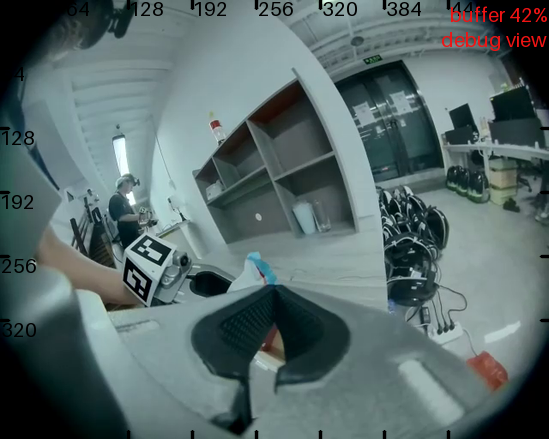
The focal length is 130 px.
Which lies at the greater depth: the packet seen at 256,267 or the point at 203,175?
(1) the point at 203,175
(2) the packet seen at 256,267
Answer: 1
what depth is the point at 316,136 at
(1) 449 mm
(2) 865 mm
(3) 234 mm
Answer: 1
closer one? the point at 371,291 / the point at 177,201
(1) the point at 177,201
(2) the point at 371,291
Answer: 2
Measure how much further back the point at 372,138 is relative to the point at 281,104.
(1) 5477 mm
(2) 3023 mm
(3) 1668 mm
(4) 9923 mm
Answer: 3
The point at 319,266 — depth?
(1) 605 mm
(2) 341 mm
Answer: 2
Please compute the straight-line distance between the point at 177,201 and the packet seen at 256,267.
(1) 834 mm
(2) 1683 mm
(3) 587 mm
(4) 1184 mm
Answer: 2
